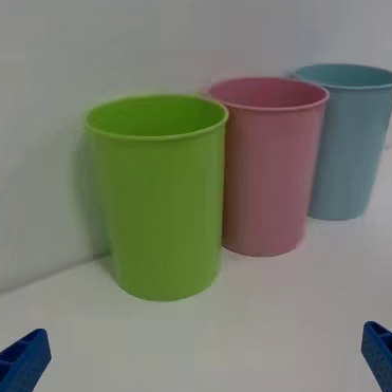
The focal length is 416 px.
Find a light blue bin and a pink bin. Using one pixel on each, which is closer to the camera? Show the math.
Light blue bin: pixel (352, 140), depth ≈ 61.9 cm
Pink bin: pixel (266, 162), depth ≈ 53.6 cm
Compare the depths: 53.6 < 61.9
Answer: pink bin
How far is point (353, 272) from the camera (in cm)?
58.3
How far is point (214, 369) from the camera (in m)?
0.445
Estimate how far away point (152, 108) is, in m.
0.549
